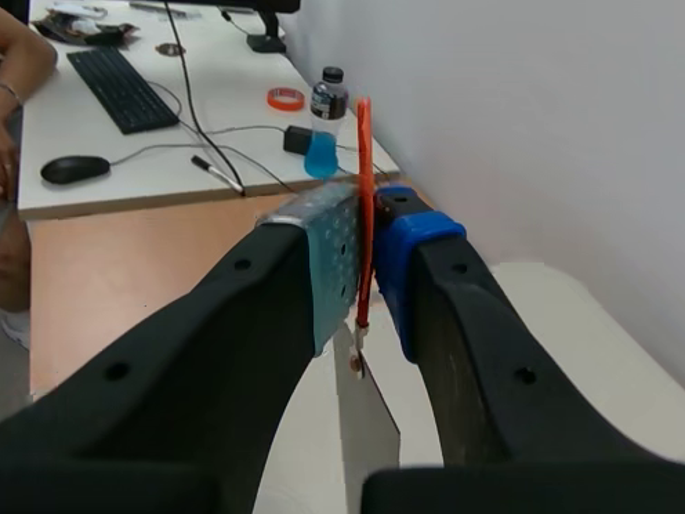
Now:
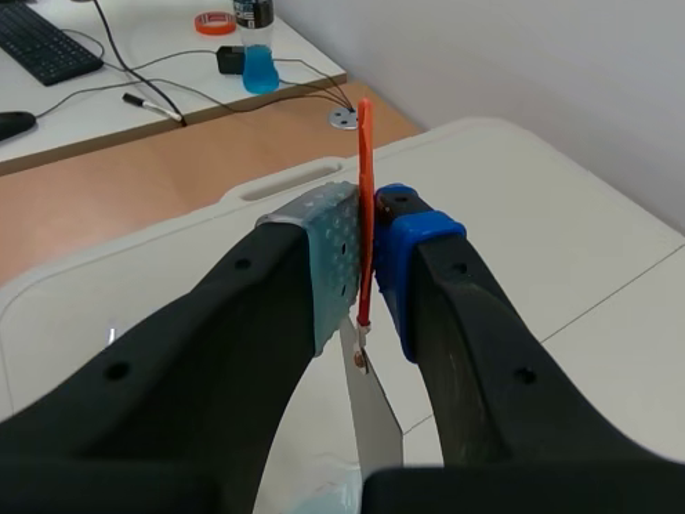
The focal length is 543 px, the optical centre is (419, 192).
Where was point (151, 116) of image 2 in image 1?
[214, 182]
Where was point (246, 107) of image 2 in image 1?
[303, 188]
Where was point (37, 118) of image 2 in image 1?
[112, 165]
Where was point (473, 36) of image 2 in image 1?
[532, 170]
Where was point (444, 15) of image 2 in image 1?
[507, 144]
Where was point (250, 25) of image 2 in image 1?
[324, 116]
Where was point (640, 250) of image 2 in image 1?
[675, 430]
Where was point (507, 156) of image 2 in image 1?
[556, 306]
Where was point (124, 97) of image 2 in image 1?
[193, 159]
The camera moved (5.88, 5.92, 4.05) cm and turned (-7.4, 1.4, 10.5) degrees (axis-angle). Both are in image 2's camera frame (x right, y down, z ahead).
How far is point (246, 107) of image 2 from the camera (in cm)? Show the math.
Match in image 1: (303, 188)
Lens distortion: small
Corrected for the turn = (303, 188) rotated by (7.4, -1.4, -10.5) degrees = (283, 140)
Disparity in x = 283 − 246 = 37 px
Pixels from centre = 283 − 419 = -136 px
Depth = (focal length × move right − pixels from centre × move ahead) ÷ disparity = (543 × 5.88 − (-136) × 4.05) ÷ 37 = (3192.84 − (-550.8)) ÷ 37 = 3743.64 ÷ 37 = 101.2 cm
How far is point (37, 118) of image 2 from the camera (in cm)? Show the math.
Match in image 1: (112, 165)
Lens distortion: too large to triangulate
Depth ≈ 90.5 cm
